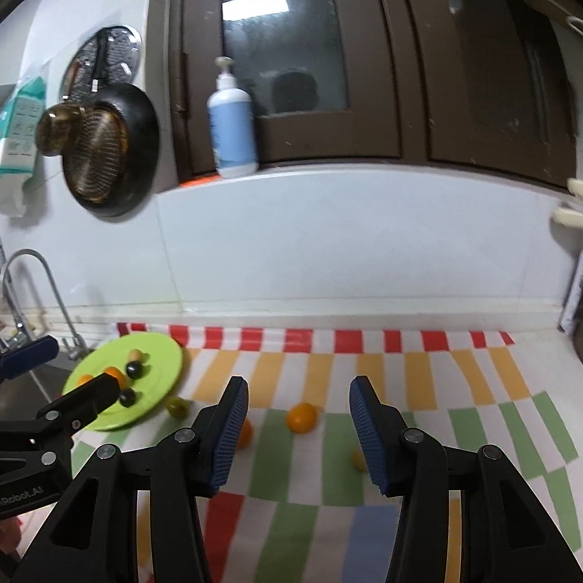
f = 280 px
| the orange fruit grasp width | 3.2 cm |
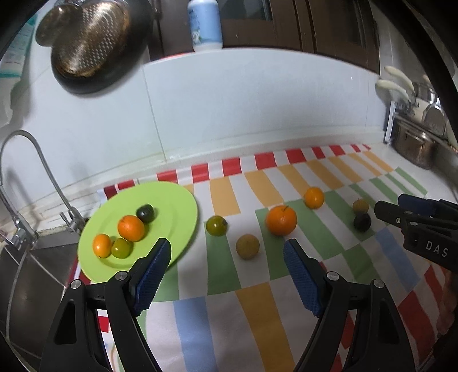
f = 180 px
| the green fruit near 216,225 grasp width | 2.9 cm |
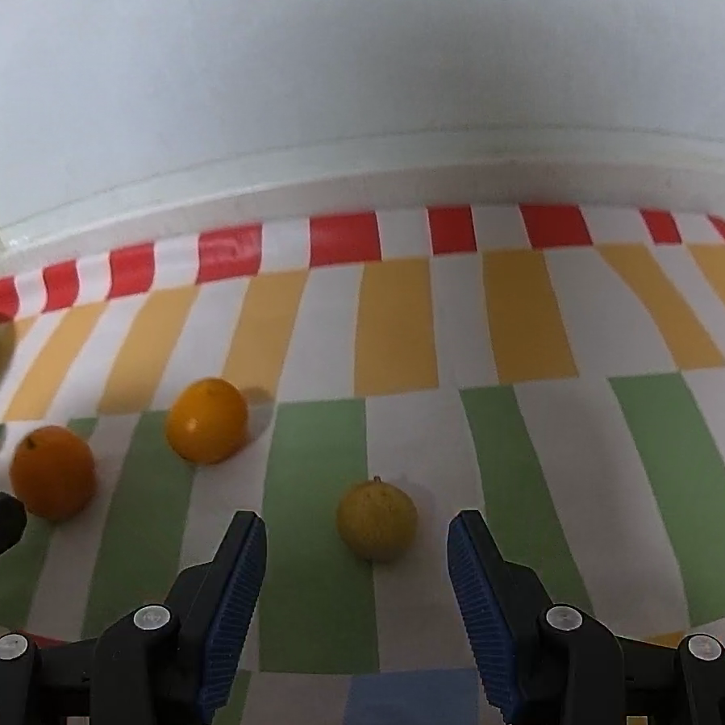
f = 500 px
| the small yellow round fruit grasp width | 2.7 cm |
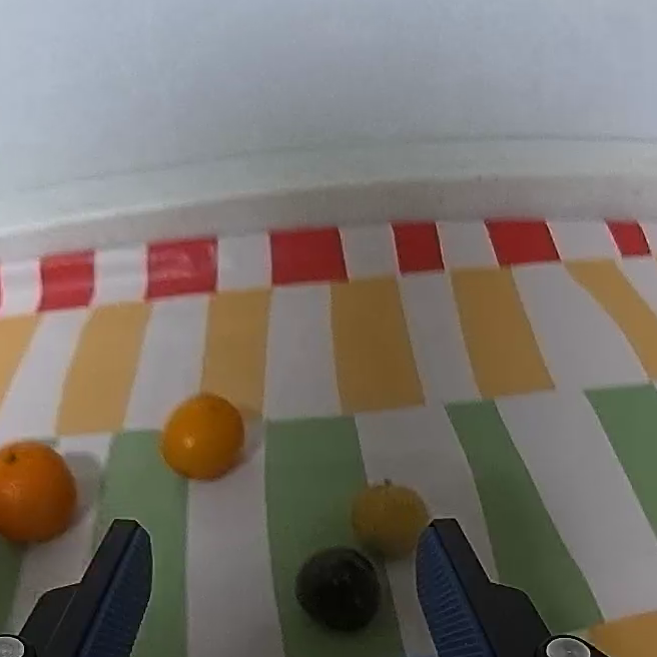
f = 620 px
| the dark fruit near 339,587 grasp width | 2.7 cm |
